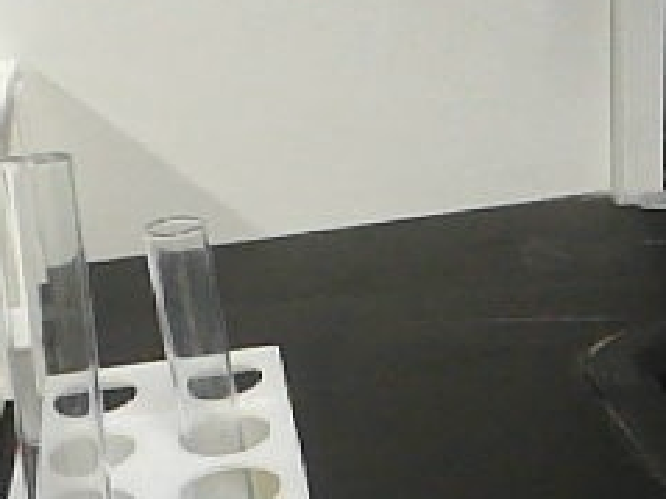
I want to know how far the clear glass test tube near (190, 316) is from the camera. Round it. 33 cm.
